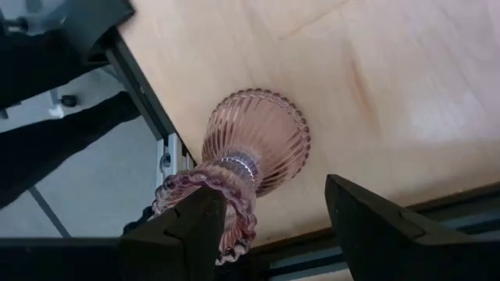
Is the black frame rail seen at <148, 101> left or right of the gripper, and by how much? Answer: For the fingers to line up with the black frame rail seen at <148, 101>, the hand should shift 0.080 m to the left.
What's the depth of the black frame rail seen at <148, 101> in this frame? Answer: Measured from the camera, the black frame rail seen at <148, 101> is 0.171 m away.
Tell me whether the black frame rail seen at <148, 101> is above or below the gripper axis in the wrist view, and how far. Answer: According to the wrist camera, the black frame rail seen at <148, 101> sits relative to the claw's center line at 0.022 m up.
